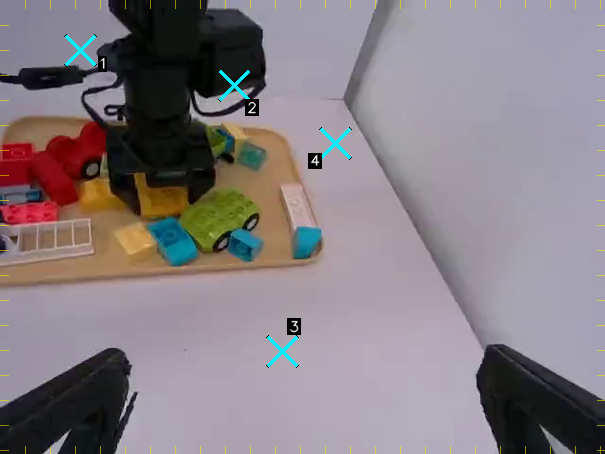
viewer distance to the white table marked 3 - 385 mm
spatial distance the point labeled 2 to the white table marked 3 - 268 mm
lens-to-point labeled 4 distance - 662 mm
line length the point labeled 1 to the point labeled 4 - 432 mm
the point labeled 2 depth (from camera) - 347 mm
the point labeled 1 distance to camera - 573 mm
